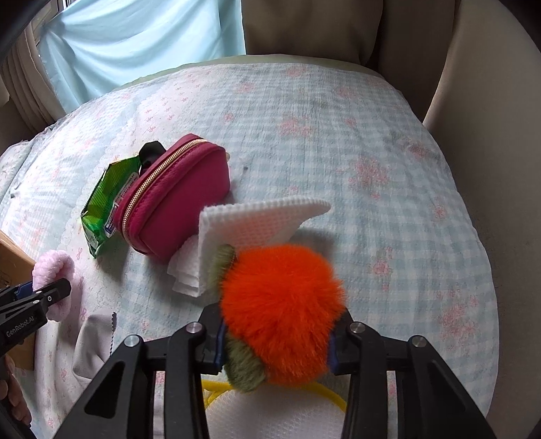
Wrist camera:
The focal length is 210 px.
The camera sees the point at (221, 138) at a depth of 25.1 cm.
The camera is separated from the point at (452, 221) by 16.5 cm.
Of the point at (162, 90) and the point at (185, 320), the camera is farther from the point at (162, 90).
The 3D distance between the point at (290, 346) and the point at (162, 90) comes to 53.0 cm.
